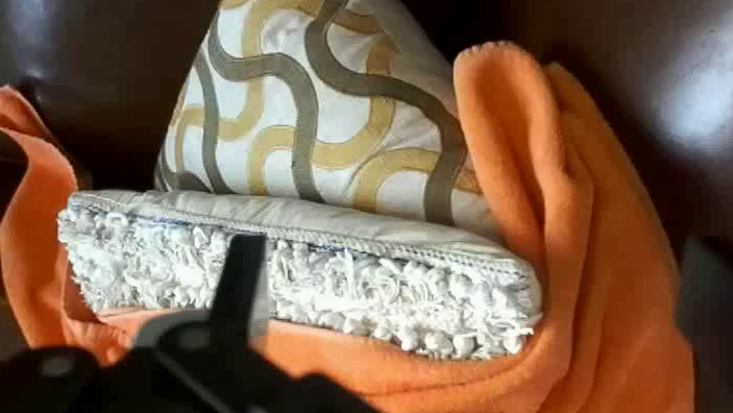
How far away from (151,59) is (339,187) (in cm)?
32.2

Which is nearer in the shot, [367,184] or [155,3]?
[367,184]

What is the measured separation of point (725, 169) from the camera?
21.41 inches

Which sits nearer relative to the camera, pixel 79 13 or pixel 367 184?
pixel 367 184

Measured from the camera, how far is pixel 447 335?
0.527m

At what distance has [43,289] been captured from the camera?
0.758m

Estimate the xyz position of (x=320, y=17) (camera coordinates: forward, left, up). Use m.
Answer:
(0.655, 0.040, 0.164)

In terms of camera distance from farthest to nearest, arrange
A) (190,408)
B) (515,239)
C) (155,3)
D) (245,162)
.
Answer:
(155,3)
(245,162)
(515,239)
(190,408)

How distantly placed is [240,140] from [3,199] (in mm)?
347

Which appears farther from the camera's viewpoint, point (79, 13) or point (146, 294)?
point (79, 13)

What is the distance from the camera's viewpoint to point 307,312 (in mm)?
573

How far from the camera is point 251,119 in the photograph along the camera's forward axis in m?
0.677

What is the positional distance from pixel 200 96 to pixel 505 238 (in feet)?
1.116

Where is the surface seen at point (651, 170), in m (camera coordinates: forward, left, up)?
(0.576, -0.209, 0.027)

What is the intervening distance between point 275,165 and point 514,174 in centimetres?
21.8

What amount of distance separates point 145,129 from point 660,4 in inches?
21.88

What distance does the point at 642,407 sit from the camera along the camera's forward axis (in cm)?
56.3

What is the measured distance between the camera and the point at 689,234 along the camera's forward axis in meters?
0.574

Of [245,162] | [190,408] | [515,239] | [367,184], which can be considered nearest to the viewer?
[190,408]

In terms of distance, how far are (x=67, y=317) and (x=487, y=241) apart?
430 mm

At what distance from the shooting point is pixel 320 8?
0.657 m

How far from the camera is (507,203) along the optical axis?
1.757 feet

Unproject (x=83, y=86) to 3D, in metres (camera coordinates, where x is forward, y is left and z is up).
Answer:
(0.836, 0.317, 0.135)
